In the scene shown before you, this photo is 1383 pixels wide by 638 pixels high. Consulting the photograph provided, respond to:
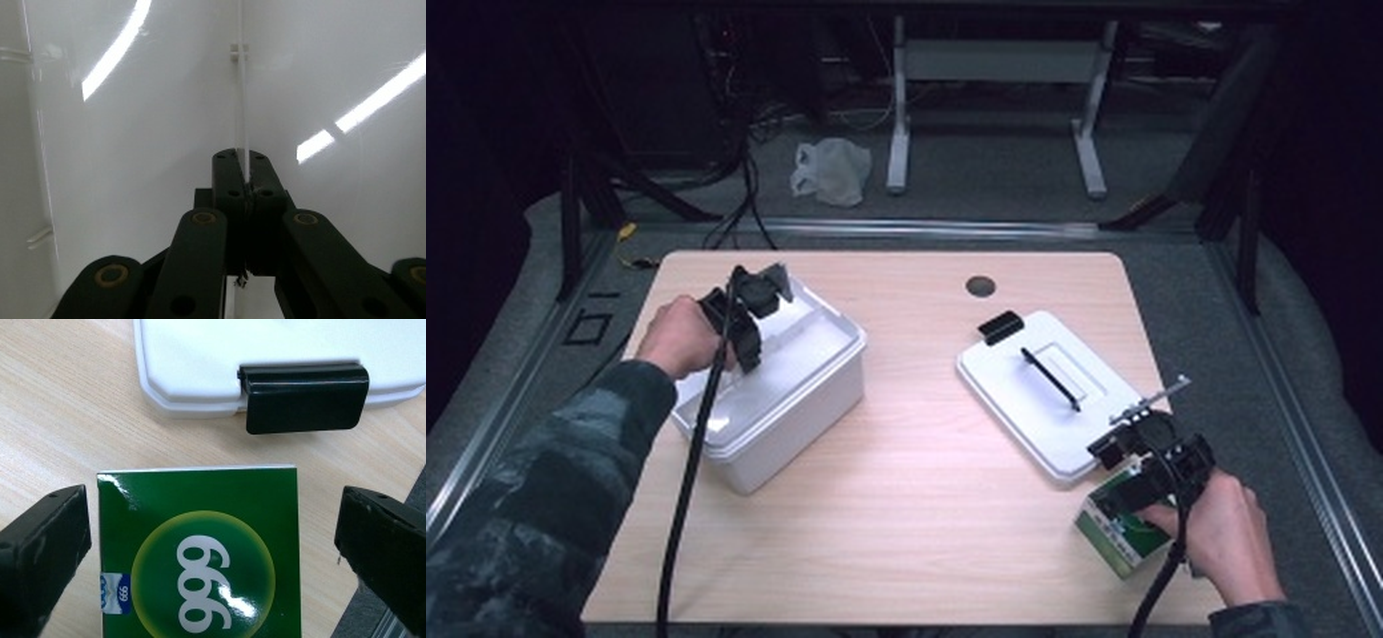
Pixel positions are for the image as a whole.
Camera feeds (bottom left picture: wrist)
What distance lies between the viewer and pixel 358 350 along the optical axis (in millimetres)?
169

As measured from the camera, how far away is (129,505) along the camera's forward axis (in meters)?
0.106

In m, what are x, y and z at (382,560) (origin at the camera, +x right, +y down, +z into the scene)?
(0.045, 0.022, 0.080)

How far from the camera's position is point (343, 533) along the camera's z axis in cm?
9.7

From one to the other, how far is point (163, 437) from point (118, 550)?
0.092 metres

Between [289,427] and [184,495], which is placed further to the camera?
[289,427]

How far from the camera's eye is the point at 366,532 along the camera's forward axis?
86 millimetres

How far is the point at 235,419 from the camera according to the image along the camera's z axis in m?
0.187

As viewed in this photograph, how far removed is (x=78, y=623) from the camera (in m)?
0.173

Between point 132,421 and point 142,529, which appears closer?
point 142,529

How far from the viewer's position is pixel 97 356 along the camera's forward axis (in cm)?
17.6

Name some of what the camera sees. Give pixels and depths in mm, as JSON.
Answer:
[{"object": "green box", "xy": [199, 544], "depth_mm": 109}]

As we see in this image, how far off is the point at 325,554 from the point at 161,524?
0.429 ft

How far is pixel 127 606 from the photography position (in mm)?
106

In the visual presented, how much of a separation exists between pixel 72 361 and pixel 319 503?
0.181 m

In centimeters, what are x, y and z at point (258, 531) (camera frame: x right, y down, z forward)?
(1.7, 2.0, 11.2)

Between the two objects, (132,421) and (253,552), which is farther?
(132,421)

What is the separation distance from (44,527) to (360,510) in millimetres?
85
